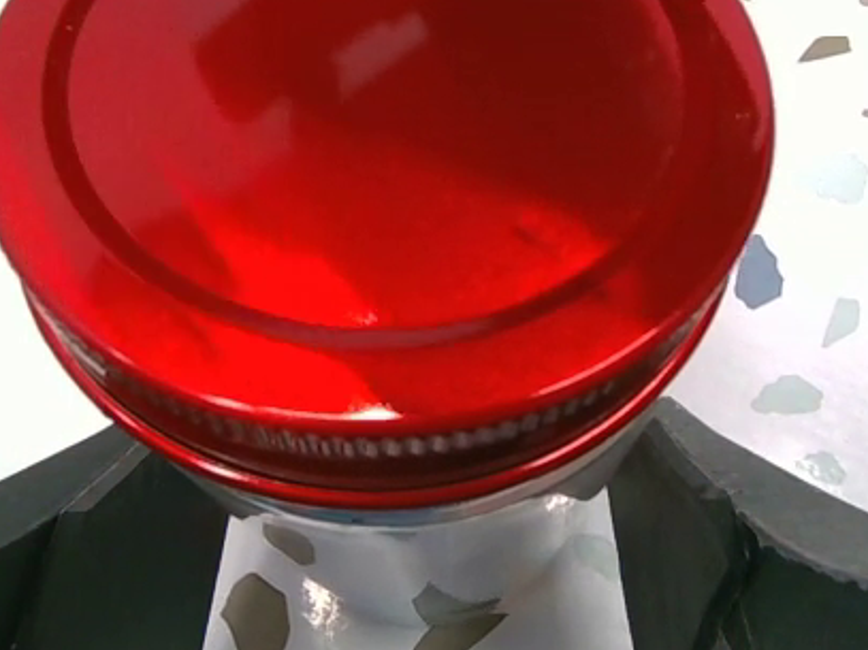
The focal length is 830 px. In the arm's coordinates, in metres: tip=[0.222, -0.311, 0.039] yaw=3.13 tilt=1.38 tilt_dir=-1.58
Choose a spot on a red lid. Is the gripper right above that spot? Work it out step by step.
Red lid: pixel (376, 118)
Spot straight below the gripper: (422, 384)
Offset right in the picture ≈ 0.001 m
Offset up in the picture ≈ -0.016 m (measured parallel to the ground, though from here the point appears above the landing spot)
Picture right, in the arm's axes = (cos(yaw), sin(yaw)) = (cos(3.13), sin(3.13)) = (-1.000, 0.012)
Picture up, in the arm's axes = (-sin(yaw), cos(yaw)) = (-0.012, -1.000)
Move = offset right × picture right + offset up × picture up = 0.001 × (-1.000, 0.012) + (-0.016) × (-0.012, -1.000) = (-0.001, 0.016) m
New position = tip + move = (0.222, -0.311) + (-0.001, 0.016) = (0.221, -0.295) m
Distance to move = √((-0.001)² + 0.016²) = 0.016 m
Lined up (within 0.02 m)? 0.016 < 0.02, so yes
